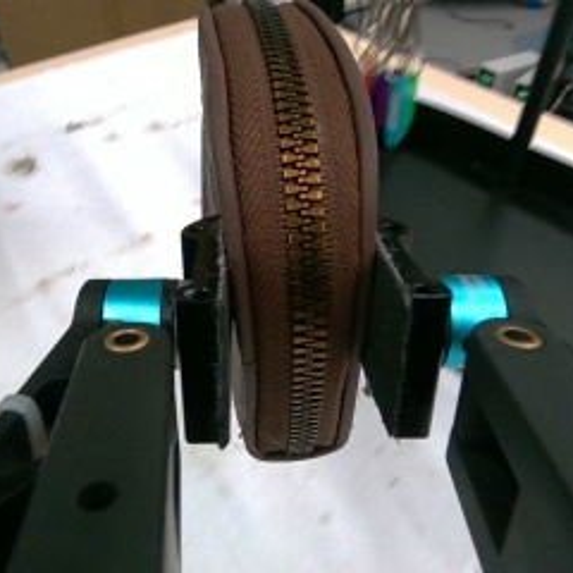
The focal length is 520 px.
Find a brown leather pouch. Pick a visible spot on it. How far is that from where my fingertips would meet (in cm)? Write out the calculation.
Where the fingertips would meet: pixel (291, 316), depth ≈ 11.2 cm
Brown leather pouch: pixel (290, 139), depth ≈ 9.1 cm
Forward = object depth − fingertip depth = 9.1 − 11.2 = -2.1 cm
Right of the fingertips ≈ -0.2 cm
Down from the fingertips ≈ -3.2 cm
Total distance = √(forward² + right² + down²) = √((-2.1)² + (-0.2)² + (-3.2)²) = 3.8 cm
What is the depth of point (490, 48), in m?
2.039
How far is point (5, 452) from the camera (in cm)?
6.2
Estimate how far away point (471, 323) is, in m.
0.084
